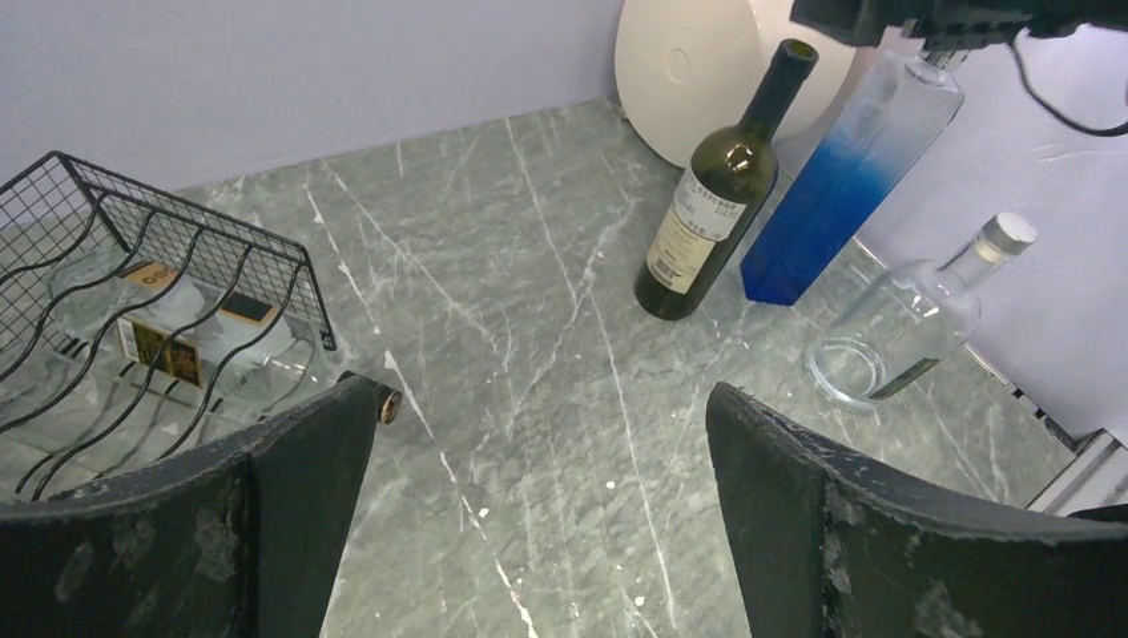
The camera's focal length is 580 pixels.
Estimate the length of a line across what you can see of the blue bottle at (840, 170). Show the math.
Physical size ≈ 7.5 cm
Opposite edges: (815, 150), (879, 202)
Size in pixels = √((879 - 815)² + (202 - 150)²) = 82 px
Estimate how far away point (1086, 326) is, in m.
0.623
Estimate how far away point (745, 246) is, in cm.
70.6
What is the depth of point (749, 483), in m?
0.119
